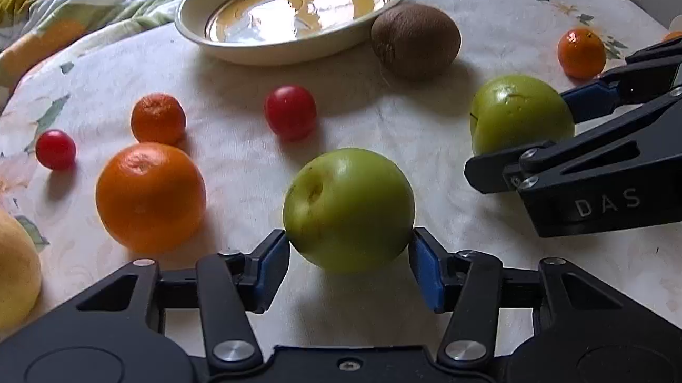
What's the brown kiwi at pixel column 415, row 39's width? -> ~2.0 inches
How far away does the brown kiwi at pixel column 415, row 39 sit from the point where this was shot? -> ~8.8 inches
